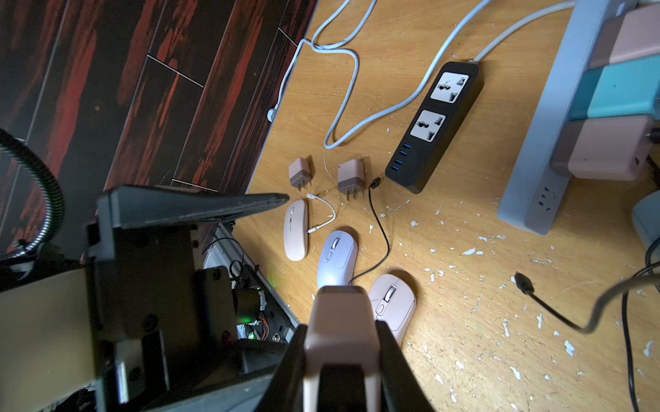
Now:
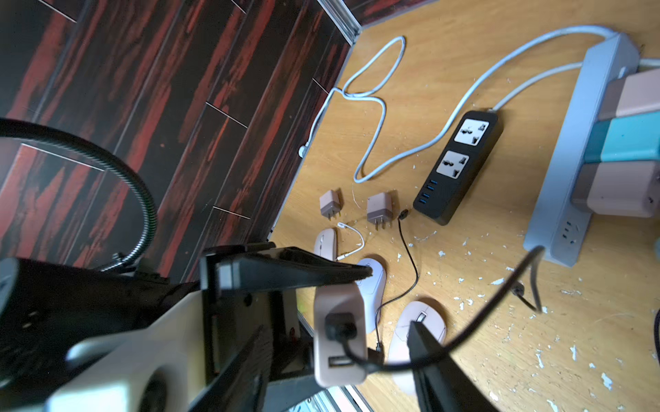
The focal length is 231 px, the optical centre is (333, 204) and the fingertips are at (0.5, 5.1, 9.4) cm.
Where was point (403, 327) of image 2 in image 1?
[374, 300]
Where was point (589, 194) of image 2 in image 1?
[571, 156]
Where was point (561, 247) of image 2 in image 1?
[536, 214]
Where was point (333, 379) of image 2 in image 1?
out of view
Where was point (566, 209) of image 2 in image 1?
[544, 173]
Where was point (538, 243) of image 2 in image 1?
[513, 211]
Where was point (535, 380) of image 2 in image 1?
[500, 349]
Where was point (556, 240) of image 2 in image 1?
[531, 208]
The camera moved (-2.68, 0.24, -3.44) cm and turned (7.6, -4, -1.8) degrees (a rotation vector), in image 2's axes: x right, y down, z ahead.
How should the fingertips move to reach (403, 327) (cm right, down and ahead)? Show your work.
In image 1: (374, 300)
Lens distortion: small, but non-square pixels can throw off triangulation
Depth by eye ≈ 30.6 cm
Right of the camera ≈ 9.3 cm
Down from the camera ≈ 15.3 cm
From the fingertips = (right, down, depth) - fingertips = (9.3, 15.3, 30.6) - (0.5, 5.1, 9.4) = (8.8, 10.2, 21.2) cm
Is that point where the fingertips would close? no
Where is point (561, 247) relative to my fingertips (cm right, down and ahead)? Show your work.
In image 1: (536, 214)
Lens distortion: small
Without the rotation = (536, 214) rotated by (-7.6, 4, 1.8) degrees = (570, 254)
Shift in x = 570 - 561 = 9 px, too small to triangulate
Depth by eye ≈ 22.3 cm
Right of the camera ≈ 22.0 cm
Down from the camera ≈ 3.9 cm
From the fingertips = (right, down, depth) - fingertips = (22.0, 3.9, 22.3) - (0.5, 5.1, 9.4) = (21.5, -1.2, 12.9) cm
Is that point where the fingertips would close? no
